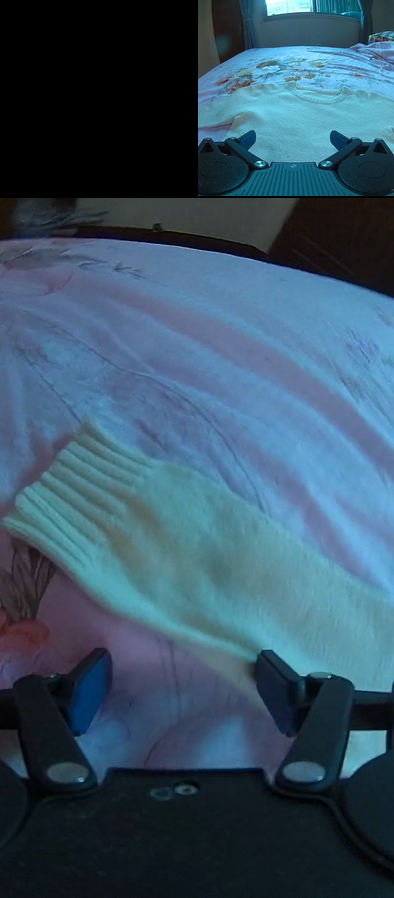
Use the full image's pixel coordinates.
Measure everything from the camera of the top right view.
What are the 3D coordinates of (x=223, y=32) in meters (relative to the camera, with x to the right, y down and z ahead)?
(-1.486, -1.404, 1.697)

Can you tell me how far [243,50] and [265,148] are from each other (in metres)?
2.157

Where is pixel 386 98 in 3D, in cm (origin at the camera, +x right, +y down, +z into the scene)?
(29.5, -0.4, 27.7)

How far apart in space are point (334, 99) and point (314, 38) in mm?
1600

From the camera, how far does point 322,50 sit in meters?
0.821

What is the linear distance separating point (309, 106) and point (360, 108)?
0.433 ft

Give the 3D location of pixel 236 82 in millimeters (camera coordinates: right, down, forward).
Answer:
(-248, -67, 424)

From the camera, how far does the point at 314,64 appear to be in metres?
0.530

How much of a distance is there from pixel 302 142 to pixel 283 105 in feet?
0.385

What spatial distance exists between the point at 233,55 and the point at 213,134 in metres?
2.282

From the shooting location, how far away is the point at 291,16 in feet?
4.817

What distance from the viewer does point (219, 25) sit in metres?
1.592

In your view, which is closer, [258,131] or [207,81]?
[258,131]

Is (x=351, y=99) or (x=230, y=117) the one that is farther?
(x=351, y=99)

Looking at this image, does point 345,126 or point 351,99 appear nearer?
point 345,126

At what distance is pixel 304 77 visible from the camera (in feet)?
1.351

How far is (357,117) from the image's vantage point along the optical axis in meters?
0.229

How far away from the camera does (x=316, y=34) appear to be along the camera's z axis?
60.60 inches

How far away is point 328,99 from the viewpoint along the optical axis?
0.949 feet

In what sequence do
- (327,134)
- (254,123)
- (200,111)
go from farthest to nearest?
1. (200,111)
2. (254,123)
3. (327,134)

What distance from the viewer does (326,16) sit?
1375 mm

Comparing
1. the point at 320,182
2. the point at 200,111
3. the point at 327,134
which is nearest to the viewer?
the point at 320,182

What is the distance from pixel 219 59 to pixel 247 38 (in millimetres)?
1089
